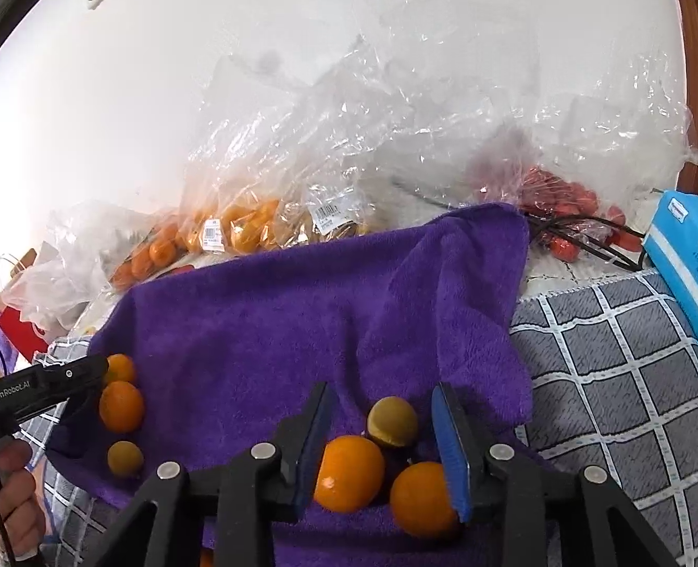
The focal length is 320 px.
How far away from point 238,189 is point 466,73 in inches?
10.52

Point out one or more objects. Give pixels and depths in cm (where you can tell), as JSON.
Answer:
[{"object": "grey checked cloth", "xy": [626, 398], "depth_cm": 11.4}, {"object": "purple terry towel", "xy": [272, 320], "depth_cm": 24.0}, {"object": "clear plastic bags", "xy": [356, 127]}, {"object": "yellow-green fruit", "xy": [392, 422], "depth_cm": 13.3}]

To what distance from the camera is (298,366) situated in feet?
0.650

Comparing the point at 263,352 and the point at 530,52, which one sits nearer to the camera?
the point at 530,52

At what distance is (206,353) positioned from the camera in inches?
9.17

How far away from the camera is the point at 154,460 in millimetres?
165

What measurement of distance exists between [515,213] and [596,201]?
0.337ft

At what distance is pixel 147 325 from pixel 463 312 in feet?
0.968

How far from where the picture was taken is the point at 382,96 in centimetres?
21.9

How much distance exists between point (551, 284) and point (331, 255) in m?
0.163

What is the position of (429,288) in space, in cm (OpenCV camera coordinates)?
(4.9, 0.3, 19.3)

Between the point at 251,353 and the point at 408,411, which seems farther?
the point at 251,353

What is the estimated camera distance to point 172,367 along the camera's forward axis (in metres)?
0.232

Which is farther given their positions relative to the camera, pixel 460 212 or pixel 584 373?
pixel 460 212

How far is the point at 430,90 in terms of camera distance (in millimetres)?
188

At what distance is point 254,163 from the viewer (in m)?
0.328

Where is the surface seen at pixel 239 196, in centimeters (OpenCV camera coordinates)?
(-12.6, -10.1, 34.4)

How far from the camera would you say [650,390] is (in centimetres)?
10.7
